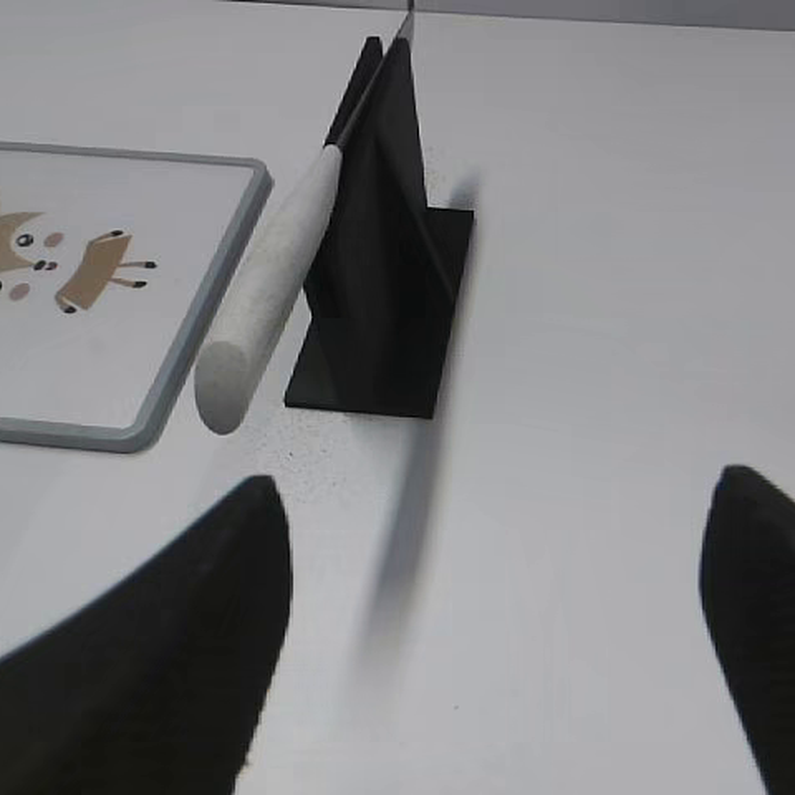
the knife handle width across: 0.9 inches.
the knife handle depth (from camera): 10.9 inches.
